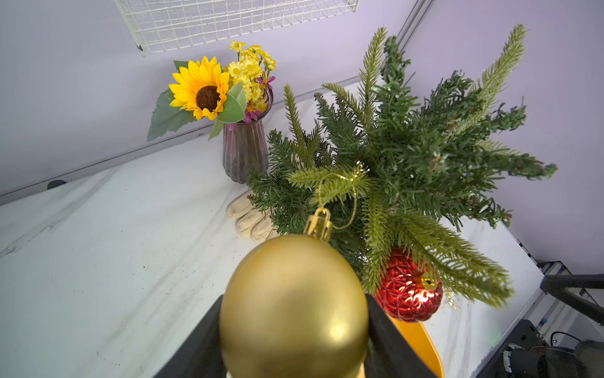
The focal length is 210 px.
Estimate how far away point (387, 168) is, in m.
0.167
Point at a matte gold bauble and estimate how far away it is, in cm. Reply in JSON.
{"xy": [294, 318], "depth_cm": 6.3}
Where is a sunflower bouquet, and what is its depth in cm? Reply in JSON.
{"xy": [227, 96], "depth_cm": 26.0}
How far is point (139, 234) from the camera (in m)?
0.416
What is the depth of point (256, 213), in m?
0.462
